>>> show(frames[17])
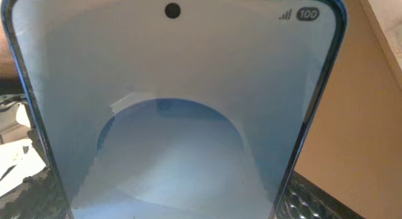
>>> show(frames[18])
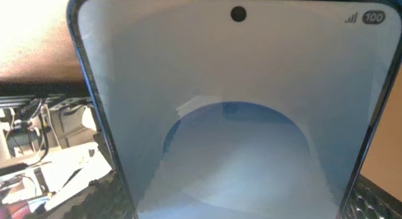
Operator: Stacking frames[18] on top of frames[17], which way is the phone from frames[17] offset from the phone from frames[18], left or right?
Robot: left
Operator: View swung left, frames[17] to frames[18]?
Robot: yes
